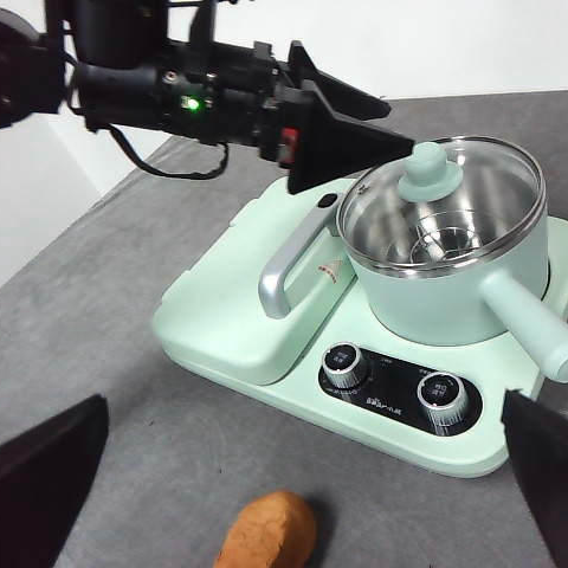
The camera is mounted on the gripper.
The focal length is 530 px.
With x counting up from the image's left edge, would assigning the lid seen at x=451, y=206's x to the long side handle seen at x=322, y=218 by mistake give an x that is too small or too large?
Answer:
too large
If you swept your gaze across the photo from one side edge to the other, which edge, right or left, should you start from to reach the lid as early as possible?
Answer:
right
